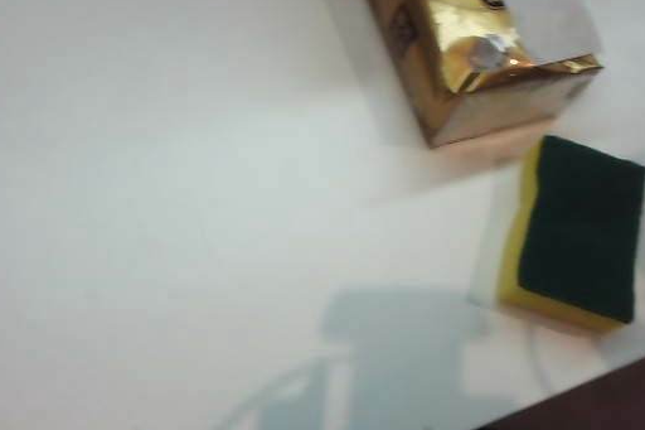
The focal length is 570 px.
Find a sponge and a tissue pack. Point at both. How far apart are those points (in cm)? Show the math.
Sponge: at (571, 250), depth ~ 32.6 cm
Tissue pack: at (473, 80), depth ~ 31.9 cm
Difference across the image ~ 11.1 cm
Depth difference = 32.6 - 31.9 = 0.7 cm
Straight-line distance = sqrt(difference across the image**2 + depth difference**2) = sqrt(11.1**2 + 0.7**2) = 11.1 cm
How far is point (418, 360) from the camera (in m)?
0.32
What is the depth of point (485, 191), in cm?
36.2
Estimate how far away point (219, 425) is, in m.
0.29
